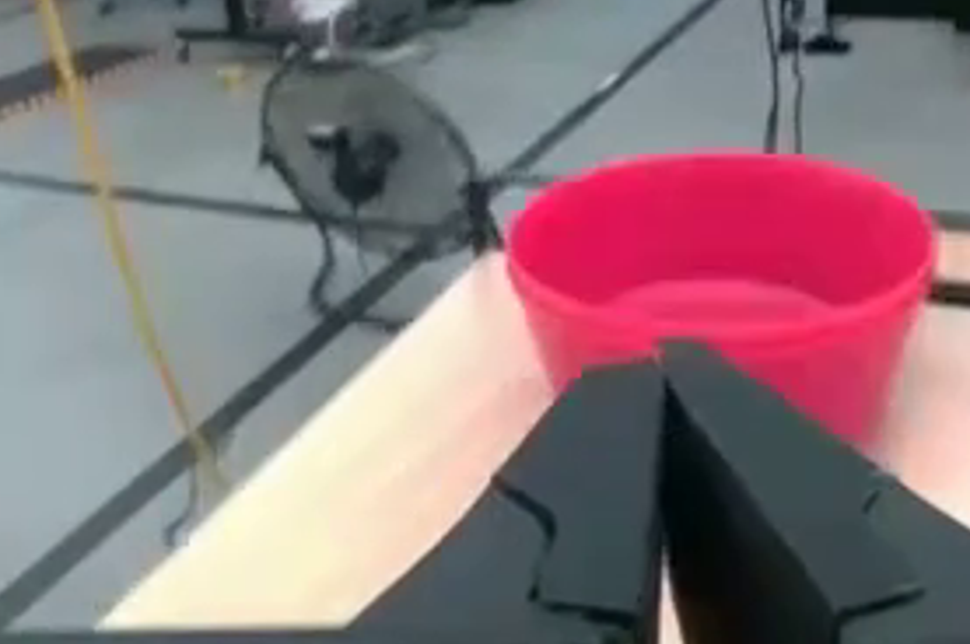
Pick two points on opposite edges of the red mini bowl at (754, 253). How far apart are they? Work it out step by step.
Real span ≈ 11.4 cm
Edges: (508, 238), (917, 318)
Span in the image = √((917 - 508)² + (318 - 238)²) = 417 px
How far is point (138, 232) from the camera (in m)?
2.919
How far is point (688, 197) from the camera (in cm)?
36.6
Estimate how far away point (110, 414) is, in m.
2.145
